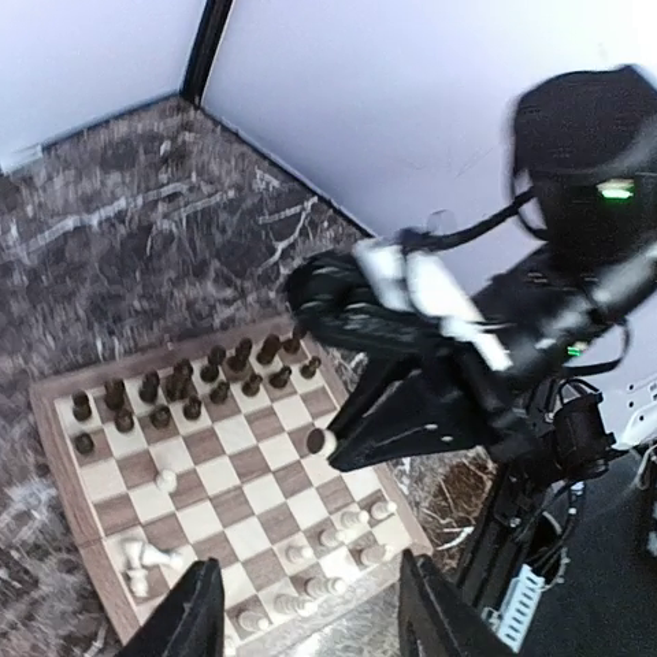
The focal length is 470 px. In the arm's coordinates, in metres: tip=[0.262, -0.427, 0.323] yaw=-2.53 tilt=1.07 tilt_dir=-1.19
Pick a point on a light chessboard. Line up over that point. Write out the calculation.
Light chessboard: at (252, 498)
Spot straight below the gripper: (164, 600)
Error right in the image ≈ 0.065 m
Error up in the image ≈ 0.091 m
Image right, in the arm's axes = (cos(yaw), sin(yaw)) = (cos(-2.53), sin(-2.53)) = (-0.819, -0.574)
Image up, in the arm's axes = (-sin(yaw), cos(yaw)) = (0.574, -0.819)
Move = error right · image right + error up · image up = 0.065 · (-0.819, -0.574) + 0.091 · (0.574, -0.819) = (-0.001, -0.112) m
Goal = tip + move = (0.262, -0.427) + (-0.001, -0.112) = (0.261, -0.539) m
Distance to move = √((-0.001)² + (-0.112)²) = 0.112 m
Lined up to begin with (within 0.02 m)? 0.112 ≥ 0.02, so no
